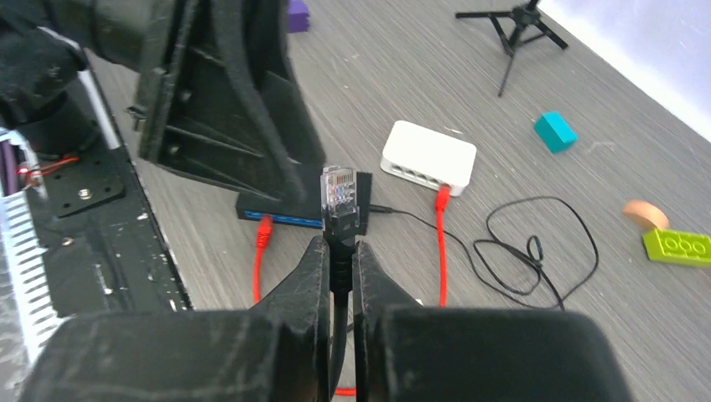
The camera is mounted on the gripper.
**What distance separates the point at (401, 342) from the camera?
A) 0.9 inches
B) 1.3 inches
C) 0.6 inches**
B

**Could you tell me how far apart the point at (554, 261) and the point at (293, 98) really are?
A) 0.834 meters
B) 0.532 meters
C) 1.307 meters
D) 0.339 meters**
D

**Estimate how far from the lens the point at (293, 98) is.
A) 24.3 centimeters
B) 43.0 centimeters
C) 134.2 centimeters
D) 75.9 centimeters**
A

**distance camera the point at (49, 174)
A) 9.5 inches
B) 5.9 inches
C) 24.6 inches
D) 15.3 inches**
D

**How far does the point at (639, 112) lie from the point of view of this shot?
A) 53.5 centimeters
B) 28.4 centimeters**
A

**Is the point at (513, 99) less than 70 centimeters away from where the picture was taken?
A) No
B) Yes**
B

